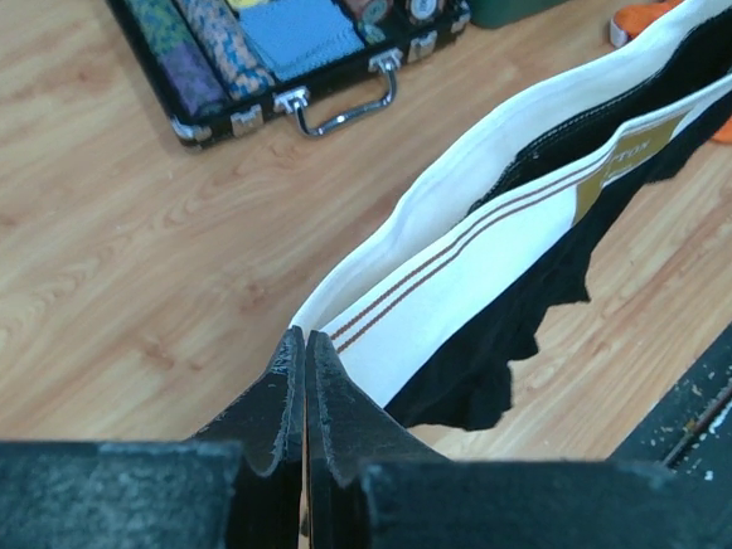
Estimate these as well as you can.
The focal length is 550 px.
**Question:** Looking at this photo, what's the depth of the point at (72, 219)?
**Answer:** 44.1 cm.

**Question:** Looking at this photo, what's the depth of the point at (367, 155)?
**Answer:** 49.9 cm.

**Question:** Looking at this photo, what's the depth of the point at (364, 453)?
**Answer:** 7.2 cm.

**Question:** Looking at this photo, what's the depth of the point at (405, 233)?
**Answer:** 20.0 cm.

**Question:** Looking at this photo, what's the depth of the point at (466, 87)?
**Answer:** 54.0 cm.

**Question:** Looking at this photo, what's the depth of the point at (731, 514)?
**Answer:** 42.8 cm.

